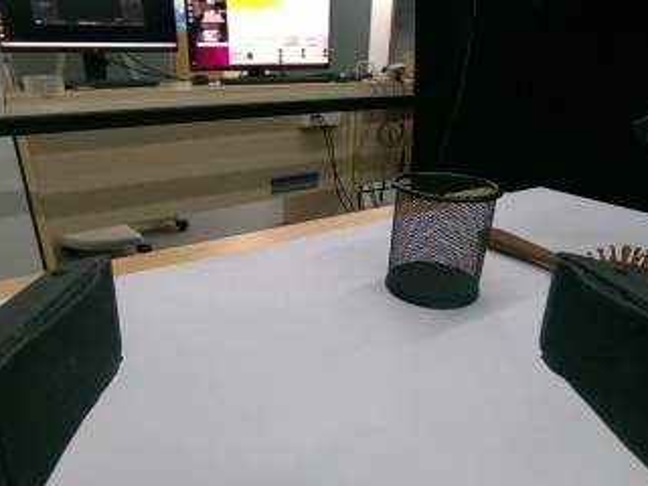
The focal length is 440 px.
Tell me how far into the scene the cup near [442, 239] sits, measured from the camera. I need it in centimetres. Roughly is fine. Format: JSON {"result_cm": 35}
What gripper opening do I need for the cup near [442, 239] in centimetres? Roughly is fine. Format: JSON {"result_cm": 8}
